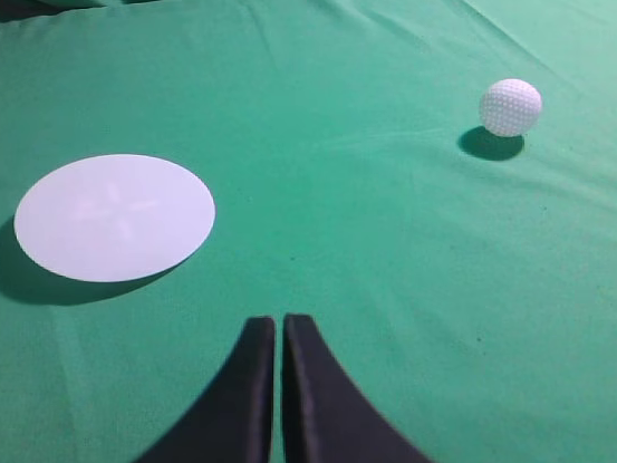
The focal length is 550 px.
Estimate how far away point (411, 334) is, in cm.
27.1
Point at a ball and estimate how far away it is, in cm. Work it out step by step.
Pixel: (510, 108)
Endpoints: (507, 136), (513, 79)
Span in pixels = sqrt((513 - 507)**2 + (136 - 79)**2) = 57 px
Actual span ~ 3.8 cm
Distance from the camera = focal length * actual span / span in pixels = 550 * 3.8 / 57 = 36.7 cm
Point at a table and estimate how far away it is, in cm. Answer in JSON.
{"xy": [360, 243], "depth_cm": 32.2}
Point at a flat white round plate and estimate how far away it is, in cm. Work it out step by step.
Pixel: (115, 218)
Endpoints: (13, 218), (214, 218)
Span in pixels = 214 - 13 = 201 px
Actual span ~ 12.0 cm
Distance from the camera = focal length * actual span / span in pixels = 550 * 12.0 / 201 = 32.8 cm
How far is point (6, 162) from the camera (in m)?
0.402
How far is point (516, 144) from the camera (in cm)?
39.1
